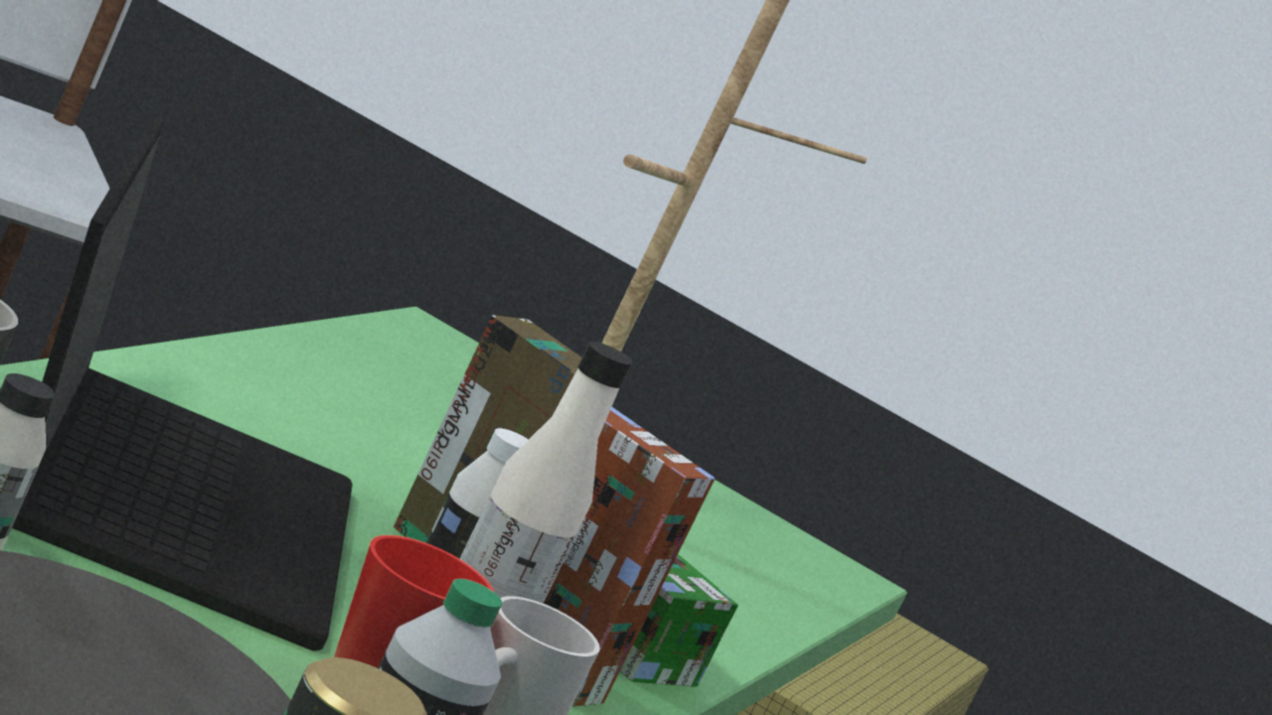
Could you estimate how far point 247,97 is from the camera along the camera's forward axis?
631.0 cm

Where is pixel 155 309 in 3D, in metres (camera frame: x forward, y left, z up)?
(4.582, 0.782, 0.078)

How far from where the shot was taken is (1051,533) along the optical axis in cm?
588.6

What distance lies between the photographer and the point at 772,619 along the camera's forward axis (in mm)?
2193

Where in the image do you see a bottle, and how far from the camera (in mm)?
[449,652], 1540 mm

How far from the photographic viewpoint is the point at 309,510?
75.58 inches

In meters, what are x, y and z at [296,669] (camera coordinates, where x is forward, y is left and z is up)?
(1.693, 0.204, -0.188)

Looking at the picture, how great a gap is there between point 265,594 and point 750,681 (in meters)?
0.44

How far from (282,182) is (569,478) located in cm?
406.3

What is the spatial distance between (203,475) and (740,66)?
21.51 inches

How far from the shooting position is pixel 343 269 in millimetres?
5323

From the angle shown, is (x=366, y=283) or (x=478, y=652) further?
(x=366, y=283)

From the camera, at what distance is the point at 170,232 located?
198.13 inches

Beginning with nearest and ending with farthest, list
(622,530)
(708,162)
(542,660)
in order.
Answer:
1. (542,660)
2. (622,530)
3. (708,162)

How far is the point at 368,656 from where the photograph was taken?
64.39 inches

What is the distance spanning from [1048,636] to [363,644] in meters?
3.65

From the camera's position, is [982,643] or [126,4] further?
[982,643]

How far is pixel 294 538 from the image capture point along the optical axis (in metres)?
1.86
